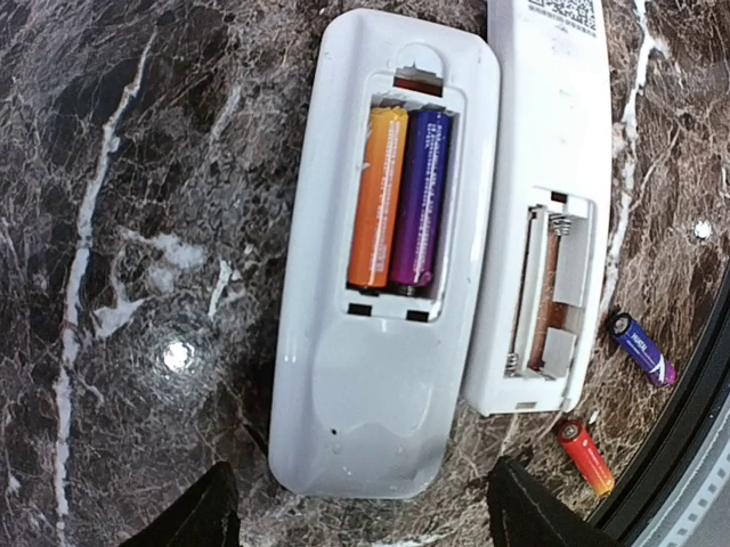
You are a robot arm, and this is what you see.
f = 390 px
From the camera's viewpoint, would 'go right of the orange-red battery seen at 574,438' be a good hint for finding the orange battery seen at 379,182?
no
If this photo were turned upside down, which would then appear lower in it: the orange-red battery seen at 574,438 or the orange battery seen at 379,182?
the orange battery
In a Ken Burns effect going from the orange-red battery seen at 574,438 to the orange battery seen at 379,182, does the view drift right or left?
left
